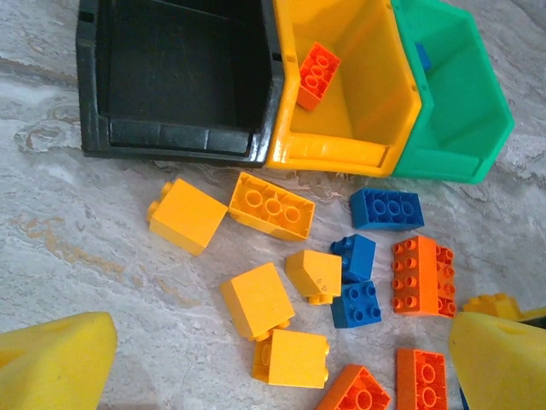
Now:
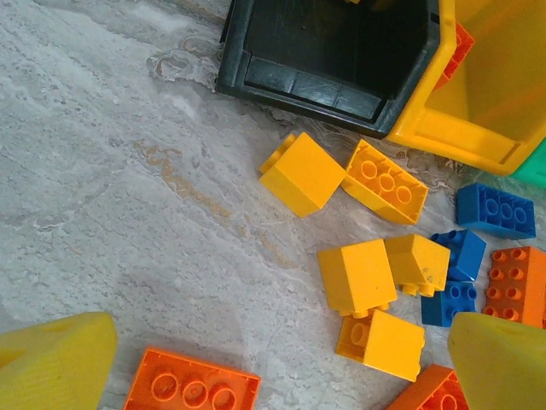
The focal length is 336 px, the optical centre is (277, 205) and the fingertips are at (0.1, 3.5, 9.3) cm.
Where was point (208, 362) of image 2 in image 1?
out of view
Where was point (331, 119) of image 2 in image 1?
[207, 160]
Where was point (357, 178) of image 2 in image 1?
[243, 209]
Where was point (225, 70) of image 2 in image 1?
[87, 137]
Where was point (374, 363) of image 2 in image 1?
[279, 380]
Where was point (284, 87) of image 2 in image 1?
[152, 140]
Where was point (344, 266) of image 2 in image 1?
[237, 296]
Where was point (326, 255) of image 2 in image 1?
[224, 287]
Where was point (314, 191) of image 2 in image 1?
[195, 232]
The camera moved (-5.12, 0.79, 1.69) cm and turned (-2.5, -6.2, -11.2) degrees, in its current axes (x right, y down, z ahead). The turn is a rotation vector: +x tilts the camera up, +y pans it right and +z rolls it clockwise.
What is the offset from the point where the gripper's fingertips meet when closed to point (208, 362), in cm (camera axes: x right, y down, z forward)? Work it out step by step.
In image 1: out of view, so can't triangulate
Depth by eye: about 18.4 cm
Right of the camera = (x - centre x) * depth / focal length = (208 - 277) * 18.4 / 336 = -3.8 cm
Down from the camera = (y - centre y) * depth / focal length = (362 - 205) * 18.4 / 336 = 8.6 cm
From the fingertips = (right, down, depth) - fingertips = (-3.8, 8.6, 18.4) - (0.1, 3.5, 9.3) = (-3.9, 5.1, 9.1) cm
Would the fingertips close on that exact spot? no
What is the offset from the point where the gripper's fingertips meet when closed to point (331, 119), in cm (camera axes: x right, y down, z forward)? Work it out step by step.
In image 1: (207, 160)
Lens distortion: small
With the camera's turn undone = (207, 160) rotated by (2.5, 6.2, 11.2) degrees = (255, 137)
Parallax in x = 255 - 331 = -76 px
Pixels from centre = 255 - 277 = -22 px
Depth = (focal length * move right - pixels from centre * move ahead) / parallax = (336 * (-5.12) - (-22) * 1.69) / (-76) = (-1720.32 - (-37.18)) / (-76) = -1683.14 / (-76) = 22.1 cm
Right of the camera = (x - centre x) * depth / focal length = (331 - 277) * 22.1 / 336 = 3.6 cm
Down from the camera = (y - centre y) * depth / focal length = (119 - 205) * 22.1 / 336 = -5.7 cm
From the fingertips = (right, down, depth) - fingertips = (3.6, -5.7, 22.1) - (0.1, 3.5, 9.3) = (3.5, -9.2, 12.8) cm
Would the fingertips close on that exact spot? no
